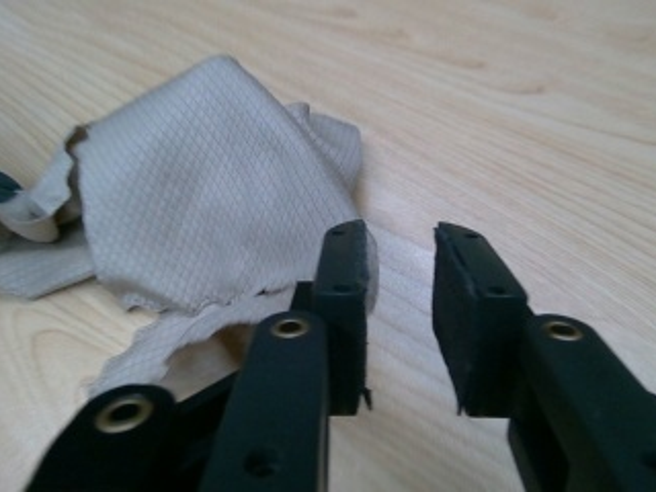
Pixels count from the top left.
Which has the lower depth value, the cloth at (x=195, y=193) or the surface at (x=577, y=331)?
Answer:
the surface at (x=577, y=331)
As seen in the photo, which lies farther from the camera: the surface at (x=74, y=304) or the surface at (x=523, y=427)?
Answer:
the surface at (x=74, y=304)
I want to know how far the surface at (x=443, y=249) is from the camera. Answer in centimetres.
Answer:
9.4 centimetres
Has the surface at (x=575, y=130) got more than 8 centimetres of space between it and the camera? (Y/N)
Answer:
Y
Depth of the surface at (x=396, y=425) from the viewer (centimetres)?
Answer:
14.0 centimetres
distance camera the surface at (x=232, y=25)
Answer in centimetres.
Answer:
26.7 centimetres
